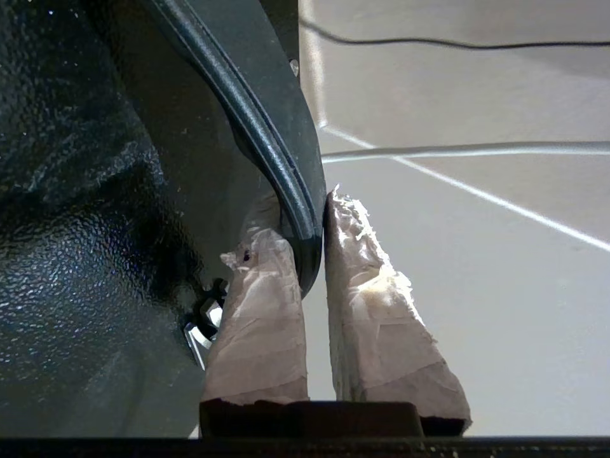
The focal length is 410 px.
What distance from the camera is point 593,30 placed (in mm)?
252

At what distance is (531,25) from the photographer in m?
0.264

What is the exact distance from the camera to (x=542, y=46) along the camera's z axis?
0.274 metres

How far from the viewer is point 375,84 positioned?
38.2 centimetres

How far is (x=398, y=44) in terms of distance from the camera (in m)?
0.326

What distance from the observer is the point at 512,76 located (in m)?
0.308

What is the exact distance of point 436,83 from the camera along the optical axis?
35.0cm

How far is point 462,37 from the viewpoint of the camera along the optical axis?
0.297 metres

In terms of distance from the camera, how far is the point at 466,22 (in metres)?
0.285
